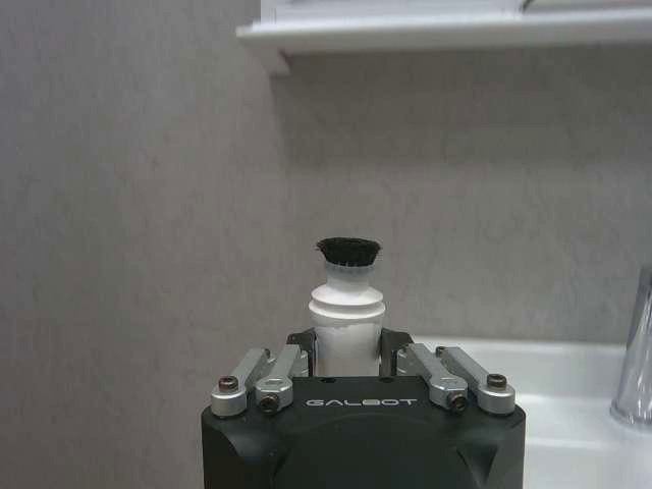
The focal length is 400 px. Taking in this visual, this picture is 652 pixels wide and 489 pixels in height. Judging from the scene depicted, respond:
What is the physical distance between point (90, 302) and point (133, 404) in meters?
0.185

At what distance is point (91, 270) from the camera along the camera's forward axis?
0.634m

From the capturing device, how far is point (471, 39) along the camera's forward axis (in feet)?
1.379

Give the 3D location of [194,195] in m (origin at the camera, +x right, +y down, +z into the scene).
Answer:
(-0.197, -0.081, 0.595)

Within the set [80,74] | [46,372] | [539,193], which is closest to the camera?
[539,193]

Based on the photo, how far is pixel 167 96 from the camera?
0.579m

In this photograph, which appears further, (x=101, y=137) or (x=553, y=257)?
(x=101, y=137)

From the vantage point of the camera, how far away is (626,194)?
1.712ft

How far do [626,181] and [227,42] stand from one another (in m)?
0.566

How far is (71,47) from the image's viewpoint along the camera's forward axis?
586 mm

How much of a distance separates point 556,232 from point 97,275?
684mm

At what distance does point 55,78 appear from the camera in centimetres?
59.6

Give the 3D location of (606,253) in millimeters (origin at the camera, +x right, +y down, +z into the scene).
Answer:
(376, 4, 536)

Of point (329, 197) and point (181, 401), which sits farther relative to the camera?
point (181, 401)

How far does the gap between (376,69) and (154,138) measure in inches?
13.14

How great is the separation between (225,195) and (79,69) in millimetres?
285

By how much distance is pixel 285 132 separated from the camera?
1.852 feet

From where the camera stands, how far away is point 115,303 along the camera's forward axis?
638 millimetres

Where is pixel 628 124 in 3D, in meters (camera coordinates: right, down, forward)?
(0.385, -0.160, 0.509)

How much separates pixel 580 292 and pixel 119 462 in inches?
30.57

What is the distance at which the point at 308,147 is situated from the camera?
0.564 meters

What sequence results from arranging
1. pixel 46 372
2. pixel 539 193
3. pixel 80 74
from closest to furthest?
pixel 539 193
pixel 80 74
pixel 46 372
